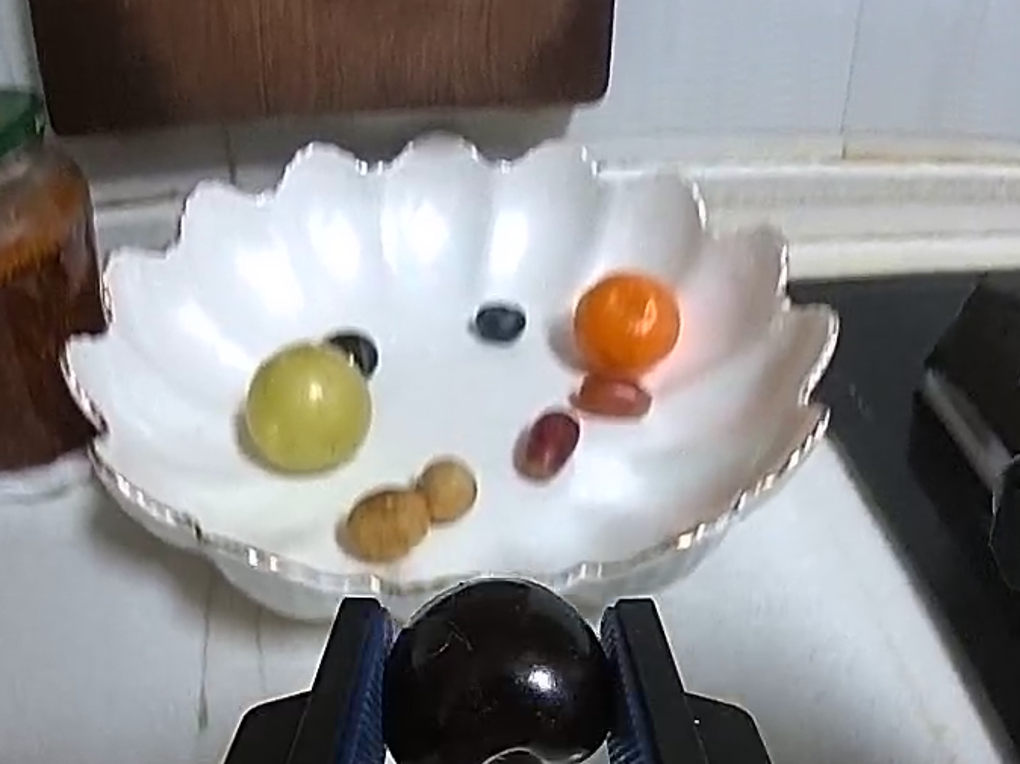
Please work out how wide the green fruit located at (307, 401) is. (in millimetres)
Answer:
46 mm
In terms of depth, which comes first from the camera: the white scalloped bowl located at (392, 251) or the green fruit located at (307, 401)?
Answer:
the green fruit
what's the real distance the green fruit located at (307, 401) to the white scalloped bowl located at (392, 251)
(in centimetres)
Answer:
13.5 cm
